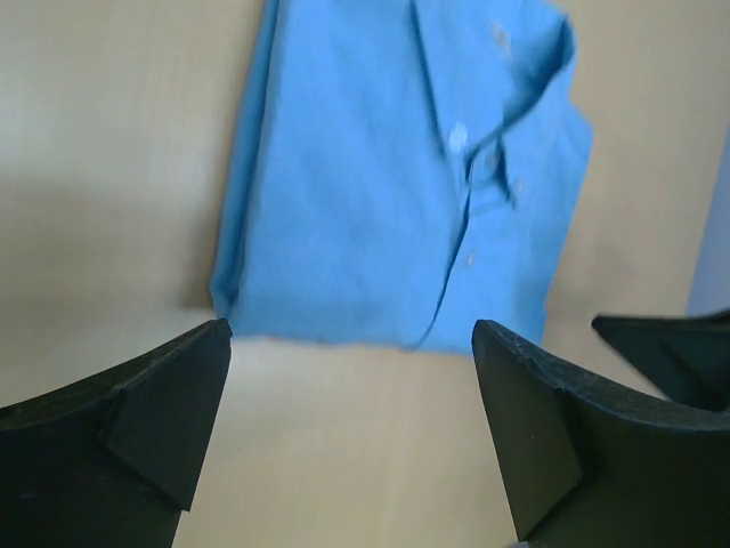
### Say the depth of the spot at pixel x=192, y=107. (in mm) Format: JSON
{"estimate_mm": 180}

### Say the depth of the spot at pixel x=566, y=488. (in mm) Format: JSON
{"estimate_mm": 83}

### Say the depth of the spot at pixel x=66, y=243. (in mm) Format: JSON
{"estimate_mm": 159}

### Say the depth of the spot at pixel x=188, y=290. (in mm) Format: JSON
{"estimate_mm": 190}

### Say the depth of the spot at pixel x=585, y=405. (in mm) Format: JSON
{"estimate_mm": 76}

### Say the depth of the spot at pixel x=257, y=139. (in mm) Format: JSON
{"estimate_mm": 194}

